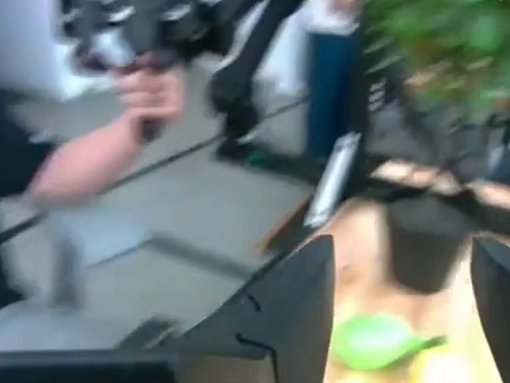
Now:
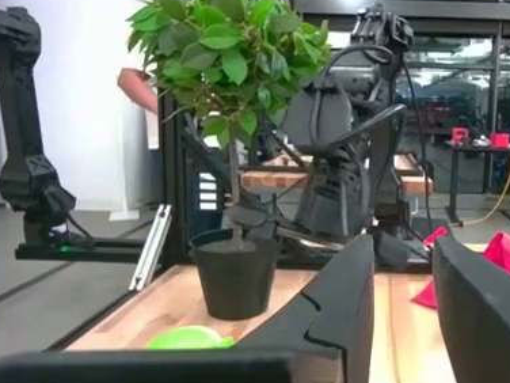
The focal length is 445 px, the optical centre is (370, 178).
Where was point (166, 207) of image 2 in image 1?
[353, 136]
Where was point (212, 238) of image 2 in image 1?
[401, 197]
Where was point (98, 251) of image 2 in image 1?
[281, 167]
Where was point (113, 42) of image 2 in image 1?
out of view
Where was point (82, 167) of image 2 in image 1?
hidden
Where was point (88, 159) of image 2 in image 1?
hidden
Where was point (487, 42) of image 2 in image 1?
out of view
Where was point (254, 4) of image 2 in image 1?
out of view
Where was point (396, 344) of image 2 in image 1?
out of view
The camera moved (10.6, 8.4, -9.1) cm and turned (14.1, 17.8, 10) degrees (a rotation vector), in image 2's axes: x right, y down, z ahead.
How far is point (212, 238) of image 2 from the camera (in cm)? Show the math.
Same point in image 1: (401, 197)
Lens distortion: small
Without the rotation = (401, 197) rotated by (-14.1, -17.8, -10) degrees = (272, 319)
Disparity in y = 319 - 238 = 81 px
Pixels from centre = 319 - 178 = 141 px
Depth = (focal length · move down - pixels from centre · move ahead) / disparity = (445 · 8.4 - 141 · (-9.1)) / 81 = (3738 - (-1283.1)) / 81 = 5021.1 / 81 = 62.0 cm
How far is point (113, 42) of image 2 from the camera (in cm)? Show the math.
Same point in image 1: out of view, so can't triangulate
Depth ≈ 358.4 cm
